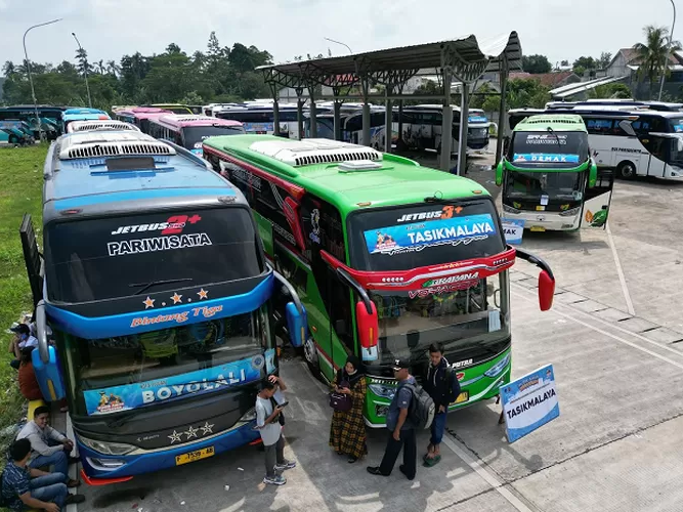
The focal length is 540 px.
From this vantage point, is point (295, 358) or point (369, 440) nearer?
point (369, 440)

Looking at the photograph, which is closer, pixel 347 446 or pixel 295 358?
pixel 347 446

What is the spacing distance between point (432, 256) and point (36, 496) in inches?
205

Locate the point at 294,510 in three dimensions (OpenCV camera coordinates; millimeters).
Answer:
(-524, 2832, 6031)

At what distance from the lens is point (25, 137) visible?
44781 mm

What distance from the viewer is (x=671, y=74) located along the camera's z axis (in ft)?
179

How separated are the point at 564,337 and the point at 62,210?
8.60 metres

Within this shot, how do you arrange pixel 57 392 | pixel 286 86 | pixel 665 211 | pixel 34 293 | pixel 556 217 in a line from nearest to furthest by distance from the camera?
pixel 57 392 < pixel 34 293 < pixel 556 217 < pixel 665 211 < pixel 286 86

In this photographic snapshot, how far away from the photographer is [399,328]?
6.79 meters

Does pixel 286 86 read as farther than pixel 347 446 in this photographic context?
Yes

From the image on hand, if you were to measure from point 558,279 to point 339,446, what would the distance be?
28.2ft

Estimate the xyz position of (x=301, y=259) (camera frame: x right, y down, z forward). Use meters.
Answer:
(-0.64, 0.06, 8.76)

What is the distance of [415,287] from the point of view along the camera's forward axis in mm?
6554

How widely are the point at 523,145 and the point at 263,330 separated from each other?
13.2 metres

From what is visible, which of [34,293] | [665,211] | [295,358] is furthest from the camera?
[665,211]

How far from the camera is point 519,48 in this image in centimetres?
2322

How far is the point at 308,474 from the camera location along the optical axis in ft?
21.8

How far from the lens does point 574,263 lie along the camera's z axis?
47.5 ft

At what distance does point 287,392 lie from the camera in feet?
27.8

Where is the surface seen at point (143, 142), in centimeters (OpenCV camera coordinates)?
(-363, -208, 1001)

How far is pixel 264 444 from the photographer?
6259 mm

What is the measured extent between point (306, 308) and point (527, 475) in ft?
13.2

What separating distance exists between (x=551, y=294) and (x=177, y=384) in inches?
195
